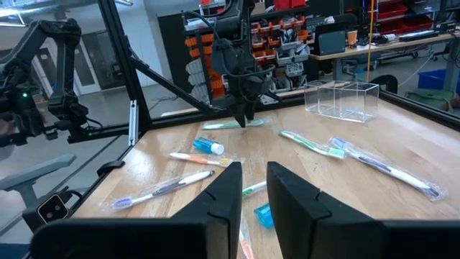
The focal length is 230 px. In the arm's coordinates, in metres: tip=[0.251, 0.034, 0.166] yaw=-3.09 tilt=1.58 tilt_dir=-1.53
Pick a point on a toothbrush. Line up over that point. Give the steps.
Toothbrush: pixel (125, 202)
Going straight down, the gripper lands: below the picture
Error right in the picture ≈ -0.227 m
Error up in the picture ≈ 0.236 m
Picture right, in the arm's axes = (cos(yaw), sin(yaw)) = (cos(-3.09), sin(-3.09)) = (-0.999, -0.052)
Picture up, in the arm's axes = (-sin(yaw), cos(yaw)) = (0.052, -0.999)
Move = error right · picture right + error up · picture up = -0.227 · (-0.999, -0.052) + 0.236 · (0.052, -0.999) = (0.239, -0.224) m
Goal = tip + move = (0.251, 0.034) + (0.239, -0.224) = (0.490, -0.190) m
Distance to move = √(0.239² + (-0.224)²) = 0.328 m
Lined up already (within 0.02 m)? 0.328 ≥ 0.02, so no
